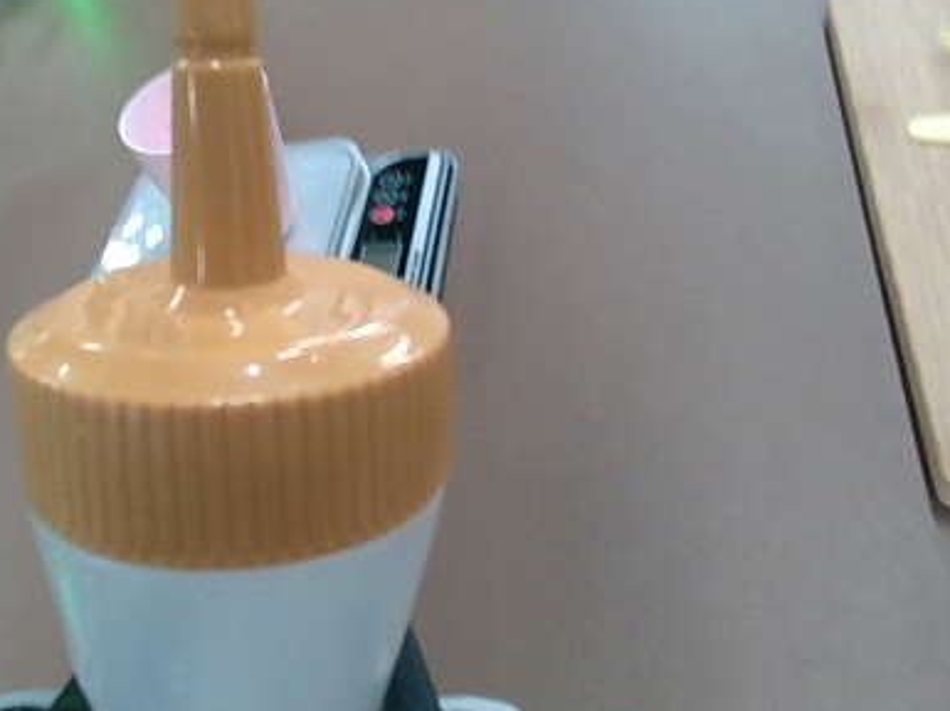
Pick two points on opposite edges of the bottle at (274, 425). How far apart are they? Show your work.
Actual span ≈ 4.4 cm
Endpoints: (20, 425), (450, 425)
Apparent span = 450 - 20 = 430 px
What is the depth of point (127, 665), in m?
0.100
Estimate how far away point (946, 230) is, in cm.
41.2
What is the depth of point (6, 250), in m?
0.646
